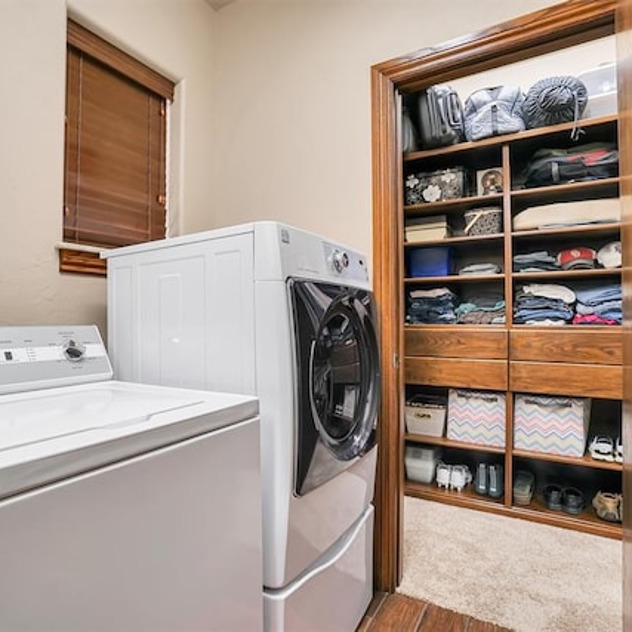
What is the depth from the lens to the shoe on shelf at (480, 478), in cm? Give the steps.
Edge pixels: (480, 462), (480, 495)
True size across the line of sight ≈ 19.4 cm
Size in the image = 495 - 462 = 33 px
Focal length ≈ 430 px
Distance from the camera = focal length · true size / size in the image = 430 · 19.4 / 33 = 252.8 cm
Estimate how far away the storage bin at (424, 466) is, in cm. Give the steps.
Edge pixels: (422, 446), (422, 483)
True size across the line of sight ≈ 24.5 cm
Size in the image = 483 - 446 = 37 px
Distance from the camera = focal length · true size / size in the image = 430 · 24.5 / 37 = 284.7 cm
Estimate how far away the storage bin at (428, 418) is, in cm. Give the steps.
Edge pixels: (404, 416), (446, 416)
True size across the line of sight ≈ 27.4 cm
Size in the image = 446 - 404 = 42 px
Distance from the camera = focal length · true size / size in the image = 430 · 27.4 / 42 = 280.5 cm
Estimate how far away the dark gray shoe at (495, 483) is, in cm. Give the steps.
Edge pixels: (496, 464), (495, 498)
True size across the line of sight ≈ 20.3 cm
Size in the image = √((496 - 495)² + (498 - 464)²) = 34 px
Distance from the camera = focal length · true size / size in the image = 430 · 20.3 / 34 = 256.7 cm
